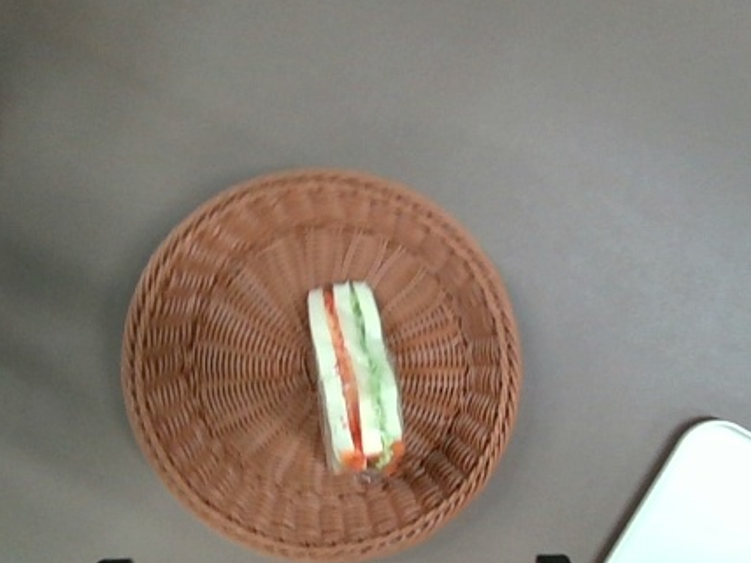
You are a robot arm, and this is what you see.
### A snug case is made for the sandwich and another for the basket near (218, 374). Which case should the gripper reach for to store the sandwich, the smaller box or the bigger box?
the smaller box

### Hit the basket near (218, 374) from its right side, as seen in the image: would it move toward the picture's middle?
no

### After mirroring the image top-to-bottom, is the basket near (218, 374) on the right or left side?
left

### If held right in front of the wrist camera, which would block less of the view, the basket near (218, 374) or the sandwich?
the sandwich

